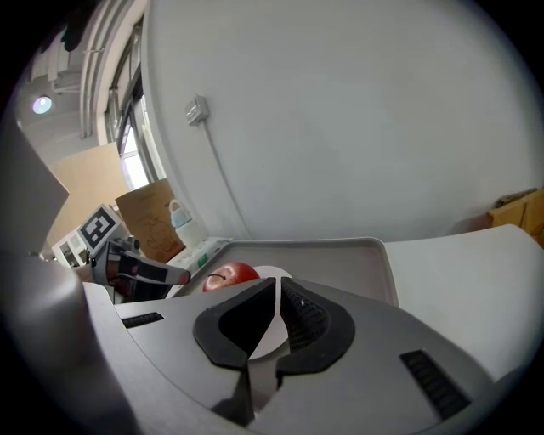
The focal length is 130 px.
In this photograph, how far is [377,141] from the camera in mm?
239

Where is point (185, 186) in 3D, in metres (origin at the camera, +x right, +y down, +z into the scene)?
(-0.461, -0.152, 0.561)

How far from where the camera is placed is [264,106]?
0.29m

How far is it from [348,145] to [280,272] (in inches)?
13.03

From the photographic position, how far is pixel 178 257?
0.49 metres

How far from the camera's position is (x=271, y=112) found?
294mm

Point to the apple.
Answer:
(229, 275)

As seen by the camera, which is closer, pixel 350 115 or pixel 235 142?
pixel 350 115

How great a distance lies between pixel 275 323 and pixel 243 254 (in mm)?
198

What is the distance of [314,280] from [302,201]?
0.819 feet

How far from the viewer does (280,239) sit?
48.5 cm

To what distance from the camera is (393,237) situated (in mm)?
319

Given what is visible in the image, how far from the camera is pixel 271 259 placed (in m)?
0.27

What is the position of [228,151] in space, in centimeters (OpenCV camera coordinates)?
(-16.7, -22.3, 39.7)

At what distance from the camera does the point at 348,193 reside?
0.33 m

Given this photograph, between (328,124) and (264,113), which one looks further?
(264,113)

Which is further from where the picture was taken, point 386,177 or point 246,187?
point 246,187

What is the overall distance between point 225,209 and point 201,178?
172mm
